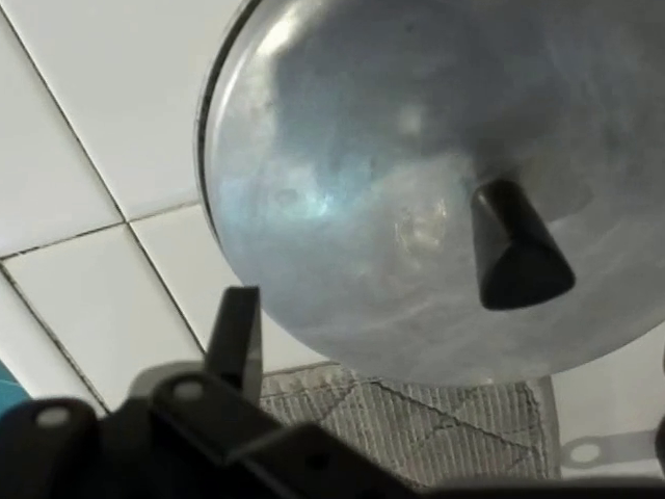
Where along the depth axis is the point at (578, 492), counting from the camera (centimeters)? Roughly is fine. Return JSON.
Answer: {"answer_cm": 10}
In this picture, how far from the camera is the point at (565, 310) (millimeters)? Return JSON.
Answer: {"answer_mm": 225}
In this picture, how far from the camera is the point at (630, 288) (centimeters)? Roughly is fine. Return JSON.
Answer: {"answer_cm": 22}
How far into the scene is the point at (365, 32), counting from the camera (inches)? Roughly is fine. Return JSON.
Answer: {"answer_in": 7}
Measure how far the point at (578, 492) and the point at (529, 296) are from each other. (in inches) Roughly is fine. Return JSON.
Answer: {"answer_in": 3}
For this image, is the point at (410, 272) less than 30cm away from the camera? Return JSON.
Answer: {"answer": true}
